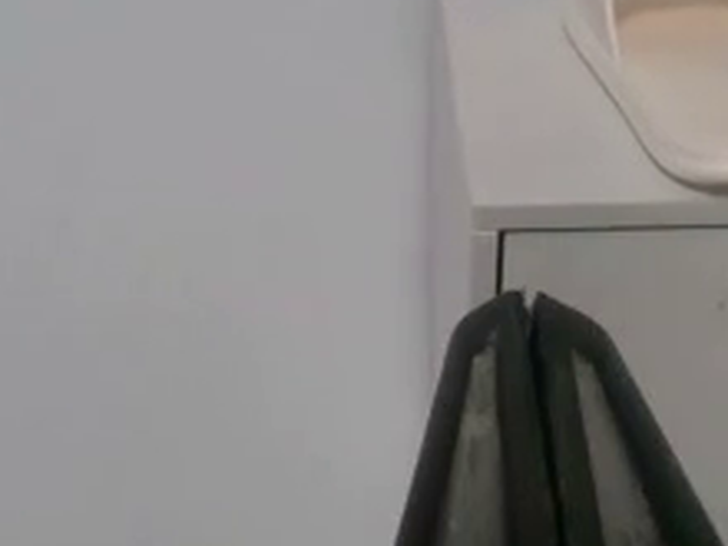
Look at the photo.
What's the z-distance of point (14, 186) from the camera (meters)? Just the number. 0.604
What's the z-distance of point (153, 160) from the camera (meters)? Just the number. 0.596
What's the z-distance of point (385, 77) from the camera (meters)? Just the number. 0.571
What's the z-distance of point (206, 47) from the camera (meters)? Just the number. 0.566
